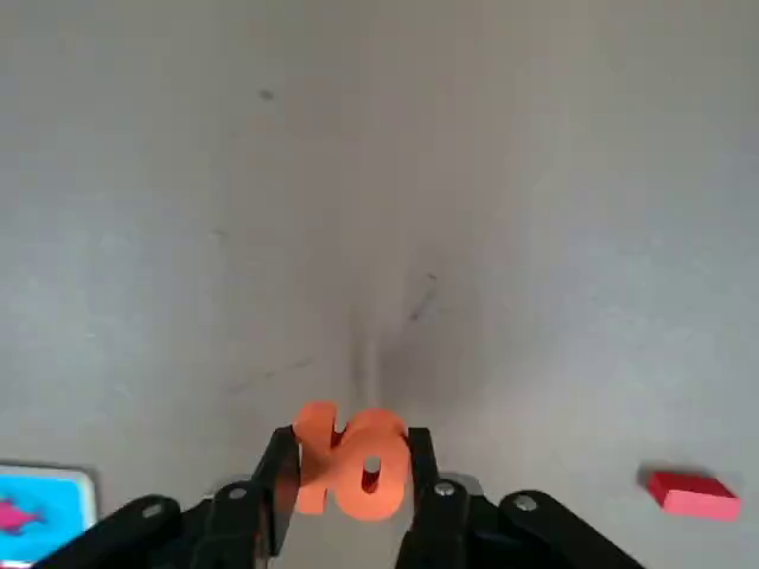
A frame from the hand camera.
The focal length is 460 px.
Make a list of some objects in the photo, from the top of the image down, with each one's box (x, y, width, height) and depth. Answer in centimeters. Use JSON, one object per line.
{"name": "blue picture card", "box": [0, 466, 96, 101], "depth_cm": 21.2}
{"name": "red block", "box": [648, 472, 92, 48], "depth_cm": 19.4}

